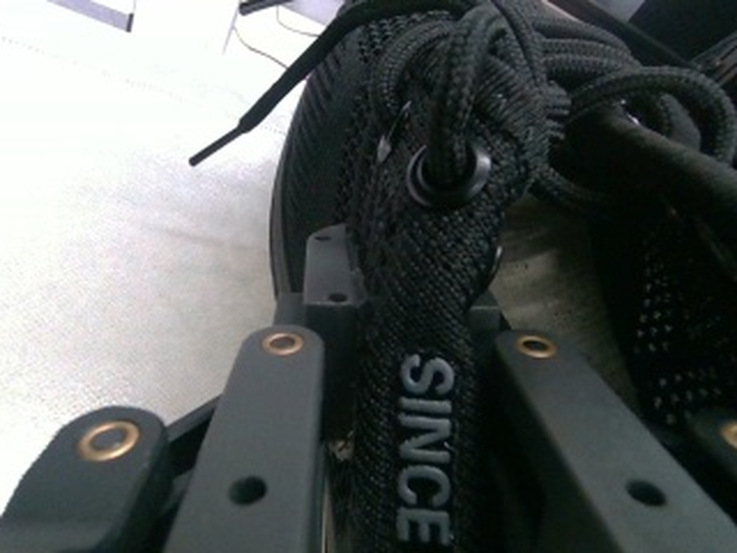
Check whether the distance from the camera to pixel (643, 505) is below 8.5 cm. yes
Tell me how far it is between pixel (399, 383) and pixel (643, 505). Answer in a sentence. It comes to 3 cm.
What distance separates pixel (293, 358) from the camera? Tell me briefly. 7 cm.
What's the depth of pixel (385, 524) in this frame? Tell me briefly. Roughly 7 cm from the viewpoint.
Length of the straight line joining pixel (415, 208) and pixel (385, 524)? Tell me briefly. About 5 cm, straight-line.
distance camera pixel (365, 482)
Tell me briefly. 7 cm, roughly.
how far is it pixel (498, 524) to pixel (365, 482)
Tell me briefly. Approximately 2 cm.
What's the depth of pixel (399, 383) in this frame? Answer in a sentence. It's about 7 cm away.
